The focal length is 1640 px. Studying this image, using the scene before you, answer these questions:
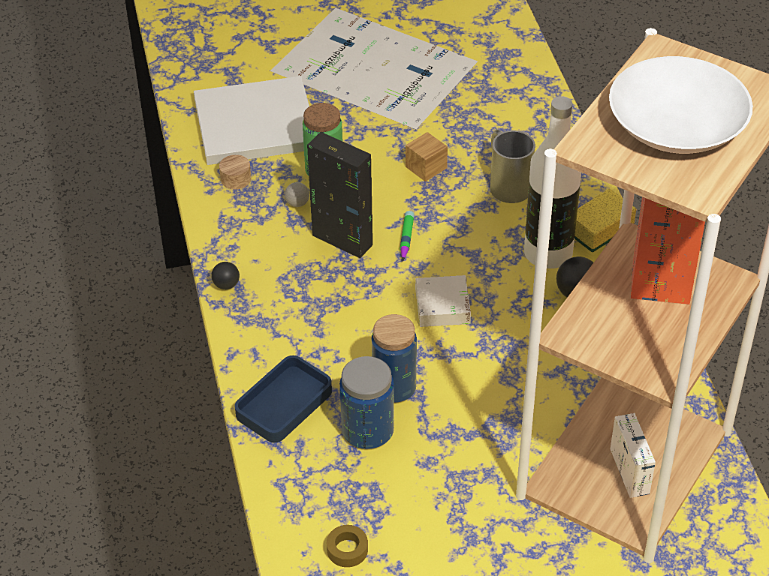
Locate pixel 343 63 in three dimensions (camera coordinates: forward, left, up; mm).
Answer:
(2877, 72, 394)

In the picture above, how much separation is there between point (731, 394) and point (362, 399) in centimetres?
50.5

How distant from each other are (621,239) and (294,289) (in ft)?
1.934

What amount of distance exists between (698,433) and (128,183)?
81.18 inches

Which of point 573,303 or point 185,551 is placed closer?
point 573,303

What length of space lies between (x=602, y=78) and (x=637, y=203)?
0.471 m

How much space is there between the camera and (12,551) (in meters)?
3.273

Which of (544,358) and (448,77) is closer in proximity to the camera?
(544,358)

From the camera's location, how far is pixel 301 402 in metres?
2.350

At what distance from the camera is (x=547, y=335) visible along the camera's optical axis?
2.012 metres

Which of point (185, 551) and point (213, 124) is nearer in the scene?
point (213, 124)

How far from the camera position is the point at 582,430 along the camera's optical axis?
230.3 centimetres

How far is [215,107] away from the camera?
2766 millimetres

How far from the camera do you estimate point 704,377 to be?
2.379 meters

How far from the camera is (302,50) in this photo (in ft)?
9.521

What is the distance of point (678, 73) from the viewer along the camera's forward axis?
1.835m

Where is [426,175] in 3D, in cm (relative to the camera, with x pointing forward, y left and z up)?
(266.1, -6.9, 18.2)
